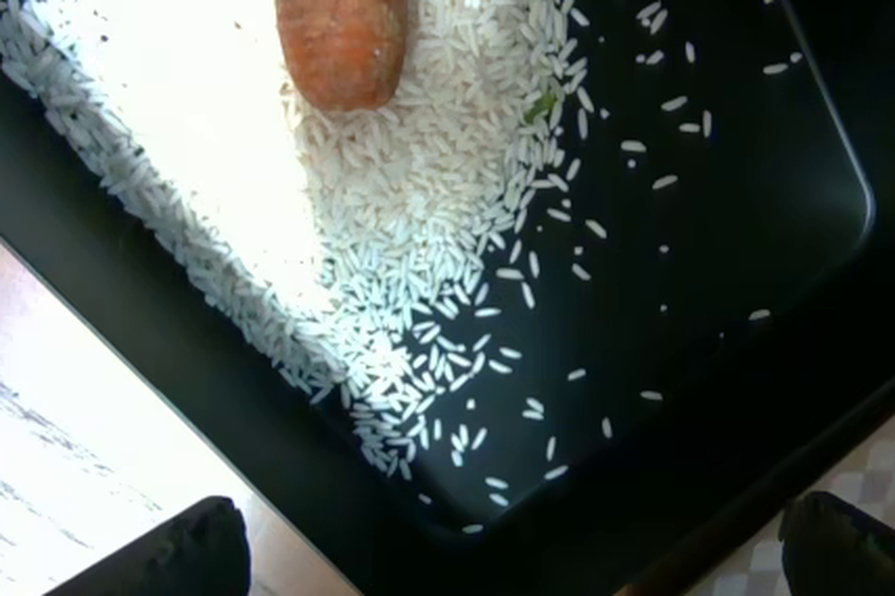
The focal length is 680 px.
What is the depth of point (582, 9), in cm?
17.0
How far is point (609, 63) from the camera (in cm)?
17.5
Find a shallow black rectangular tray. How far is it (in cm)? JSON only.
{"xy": [870, 216], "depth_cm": 20.7}
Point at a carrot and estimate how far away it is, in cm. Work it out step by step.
Position in the image: (341, 5)
Endpoints: (277, 12), (406, 12)
Size in pixels = 406 - 277 = 129 px
Actual size ≈ 2.5 cm
Distance from the camera = focal length · actual size / size in pixels = 680 · 2.5 / 129 = 13.2 cm
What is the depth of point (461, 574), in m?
0.195
